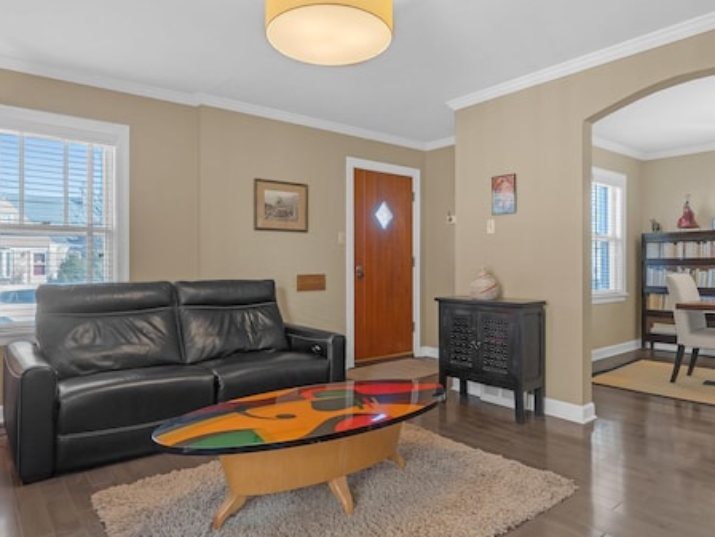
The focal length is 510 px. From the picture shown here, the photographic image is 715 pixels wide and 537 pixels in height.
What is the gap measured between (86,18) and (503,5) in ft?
7.67

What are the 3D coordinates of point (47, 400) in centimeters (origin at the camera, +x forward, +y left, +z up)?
(259, 156, -66)

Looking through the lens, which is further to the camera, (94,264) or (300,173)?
(300,173)

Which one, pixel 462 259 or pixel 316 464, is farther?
pixel 462 259

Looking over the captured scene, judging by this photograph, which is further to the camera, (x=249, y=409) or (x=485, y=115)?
(x=485, y=115)

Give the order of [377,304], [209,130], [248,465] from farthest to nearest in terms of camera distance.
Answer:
[377,304]
[209,130]
[248,465]

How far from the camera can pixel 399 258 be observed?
5.76m

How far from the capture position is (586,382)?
362cm

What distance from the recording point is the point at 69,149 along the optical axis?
146 inches

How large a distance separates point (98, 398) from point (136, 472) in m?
0.44

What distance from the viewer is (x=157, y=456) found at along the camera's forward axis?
9.74 feet

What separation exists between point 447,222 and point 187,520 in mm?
4197

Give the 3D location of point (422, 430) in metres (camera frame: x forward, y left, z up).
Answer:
(3.33, -0.41, -1.04)

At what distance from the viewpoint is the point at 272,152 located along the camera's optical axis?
4.66 metres

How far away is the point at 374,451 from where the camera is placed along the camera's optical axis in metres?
2.38

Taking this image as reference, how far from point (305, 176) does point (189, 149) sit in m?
1.13

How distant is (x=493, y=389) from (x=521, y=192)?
1555 mm

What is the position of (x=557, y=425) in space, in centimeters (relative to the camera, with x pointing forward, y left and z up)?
(351, -135, -106)

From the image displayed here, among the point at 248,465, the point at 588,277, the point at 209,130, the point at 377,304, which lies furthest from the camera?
the point at 377,304

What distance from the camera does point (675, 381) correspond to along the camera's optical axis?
464cm

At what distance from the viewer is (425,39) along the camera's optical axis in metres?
3.12

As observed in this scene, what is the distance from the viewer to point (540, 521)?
7.31 ft

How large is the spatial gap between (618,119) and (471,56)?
7.71ft
